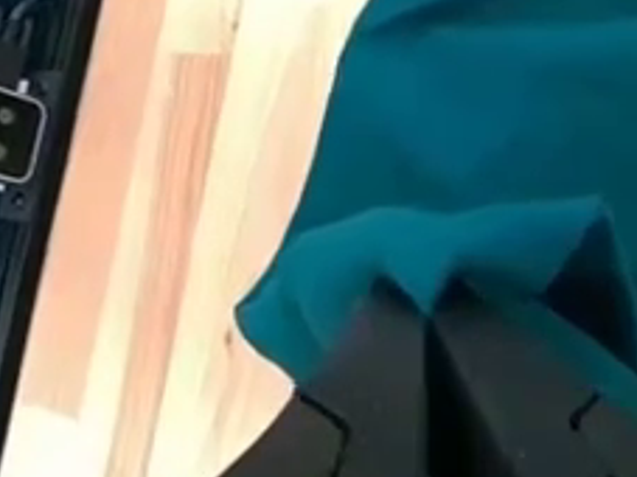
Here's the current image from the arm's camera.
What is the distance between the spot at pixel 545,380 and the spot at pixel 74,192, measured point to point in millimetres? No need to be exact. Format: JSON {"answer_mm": 414}
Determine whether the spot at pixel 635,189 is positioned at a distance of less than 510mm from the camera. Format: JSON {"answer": true}
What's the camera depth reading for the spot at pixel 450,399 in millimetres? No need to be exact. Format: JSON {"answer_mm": 86}
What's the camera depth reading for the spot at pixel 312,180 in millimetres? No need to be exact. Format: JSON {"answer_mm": 386}
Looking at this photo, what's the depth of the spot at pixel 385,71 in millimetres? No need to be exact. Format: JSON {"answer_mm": 368}
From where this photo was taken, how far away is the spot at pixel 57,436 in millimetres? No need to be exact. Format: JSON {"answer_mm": 446}
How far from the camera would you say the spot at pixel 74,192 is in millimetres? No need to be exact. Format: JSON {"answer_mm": 465}
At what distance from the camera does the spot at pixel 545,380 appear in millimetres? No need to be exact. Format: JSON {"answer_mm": 78}
